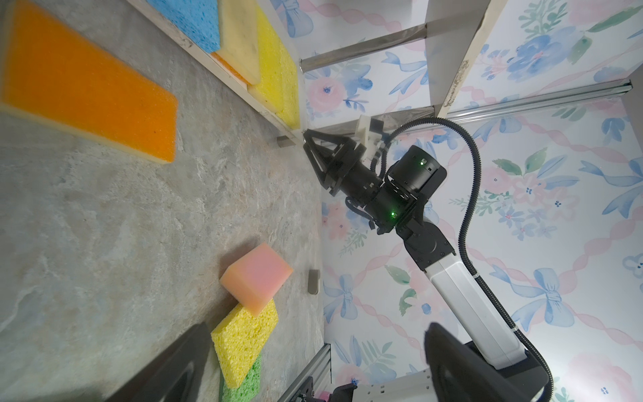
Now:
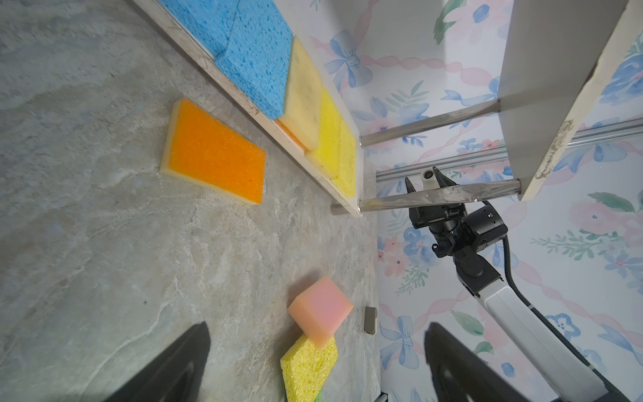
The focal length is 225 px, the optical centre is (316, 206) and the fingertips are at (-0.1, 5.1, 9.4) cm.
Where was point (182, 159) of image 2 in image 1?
[30, 91]
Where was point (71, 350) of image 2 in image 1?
out of view
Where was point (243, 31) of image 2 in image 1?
out of view
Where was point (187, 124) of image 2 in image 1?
[32, 39]
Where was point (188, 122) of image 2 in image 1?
[34, 36]
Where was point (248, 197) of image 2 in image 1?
[154, 153]
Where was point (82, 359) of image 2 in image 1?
out of view
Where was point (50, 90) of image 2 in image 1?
out of view
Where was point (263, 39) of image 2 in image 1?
out of view
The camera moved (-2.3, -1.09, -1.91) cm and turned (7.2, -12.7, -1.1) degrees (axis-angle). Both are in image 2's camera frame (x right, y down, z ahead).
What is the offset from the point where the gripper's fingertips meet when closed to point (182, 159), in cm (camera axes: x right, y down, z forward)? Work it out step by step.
Match in image 1: (30, 91)
Lens distortion: small
Corrected for the turn = (30, 91) rotated by (-7.2, 12.7, 1.1) degrees = (143, 140)
Parallax in x = 143 - 182 = -39 px
Pixels from centre = 143 - 316 = -173 px
Depth = (focal length * move right - pixels from centre * move ahead) / parallax = (225 * (-2.3) - (-173) * (-1.91)) / (-39) = (-517.5 - 330.43) / (-39) = -847.93 / (-39) = 21.7 cm
Right of the camera ~ -12.9 cm
Down from the camera ~ -4.3 cm
From the fingertips = (right, down, depth) - fingertips = (-12.9, -4.3, 21.7) - (-0.1, 5.1, 9.4) = (-12.8, -9.4, 12.3) cm
Would closing now pinch that exact spot? no
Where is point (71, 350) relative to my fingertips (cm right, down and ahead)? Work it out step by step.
Match in image 1: out of view, so can't triangulate
Depth ~ 14.9 cm
Right of the camera ~ -16.3 cm
Down from the camera ~ 9.0 cm
From the fingertips = (right, down, depth) - fingertips = (-16.3, 9.0, 14.9) - (-0.1, 5.1, 9.4) = (-16.2, 3.9, 5.5) cm
Would closing now pinch that exact spot? no
